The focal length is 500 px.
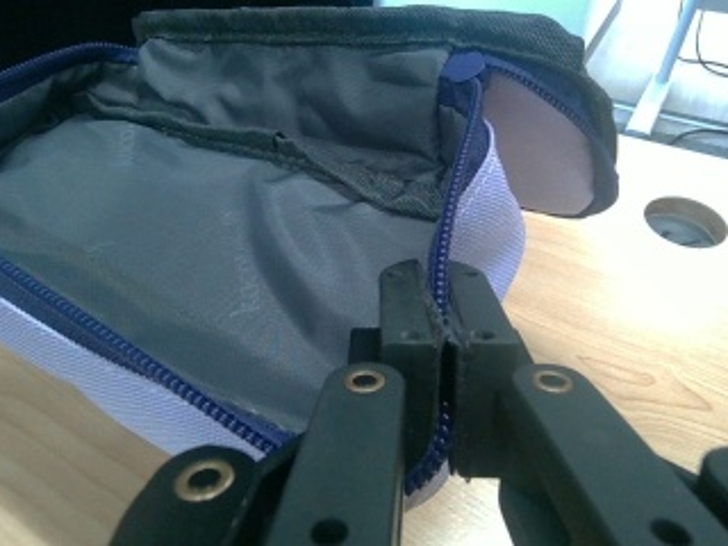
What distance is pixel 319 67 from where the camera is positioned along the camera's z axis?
0.175 metres

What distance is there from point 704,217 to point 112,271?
0.340m

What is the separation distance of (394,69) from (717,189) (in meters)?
0.283

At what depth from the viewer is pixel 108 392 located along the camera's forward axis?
0.102 metres

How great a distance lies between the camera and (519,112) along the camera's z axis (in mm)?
163

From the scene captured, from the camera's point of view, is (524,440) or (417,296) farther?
(417,296)

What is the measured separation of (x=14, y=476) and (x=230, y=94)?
0.640 feet

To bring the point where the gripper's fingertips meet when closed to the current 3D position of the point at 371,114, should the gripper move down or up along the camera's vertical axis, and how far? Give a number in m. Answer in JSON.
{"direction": "up", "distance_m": 0.061}

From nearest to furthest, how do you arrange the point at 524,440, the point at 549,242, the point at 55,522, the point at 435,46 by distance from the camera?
1. the point at 524,440
2. the point at 435,46
3. the point at 55,522
4. the point at 549,242

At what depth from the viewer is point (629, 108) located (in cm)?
135.6

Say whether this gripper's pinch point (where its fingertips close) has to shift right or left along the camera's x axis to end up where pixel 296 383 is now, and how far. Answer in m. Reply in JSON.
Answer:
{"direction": "left", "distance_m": 0.028}

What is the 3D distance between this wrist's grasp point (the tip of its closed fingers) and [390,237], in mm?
36

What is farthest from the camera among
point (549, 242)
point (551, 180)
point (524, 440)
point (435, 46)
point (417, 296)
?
point (549, 242)

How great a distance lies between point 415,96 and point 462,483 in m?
0.158

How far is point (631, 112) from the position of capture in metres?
1.346

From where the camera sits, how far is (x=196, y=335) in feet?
0.389

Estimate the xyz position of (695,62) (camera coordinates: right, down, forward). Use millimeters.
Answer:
(1049, -668, 1507)

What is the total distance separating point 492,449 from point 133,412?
0.070 meters

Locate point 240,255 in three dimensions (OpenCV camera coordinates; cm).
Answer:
(-3.5, -0.5, 14.1)

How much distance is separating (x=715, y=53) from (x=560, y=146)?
6.087ft

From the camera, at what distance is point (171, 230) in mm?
156

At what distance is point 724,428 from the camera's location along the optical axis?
8.51 inches

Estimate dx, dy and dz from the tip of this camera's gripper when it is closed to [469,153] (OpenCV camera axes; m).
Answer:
(0.012, -0.035, 0.006)

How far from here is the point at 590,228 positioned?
0.308m

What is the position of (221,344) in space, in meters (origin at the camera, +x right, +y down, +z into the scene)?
(-0.033, 0.016, 0.115)

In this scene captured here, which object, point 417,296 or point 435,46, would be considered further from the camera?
point 435,46

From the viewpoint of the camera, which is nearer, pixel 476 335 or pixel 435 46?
pixel 476 335
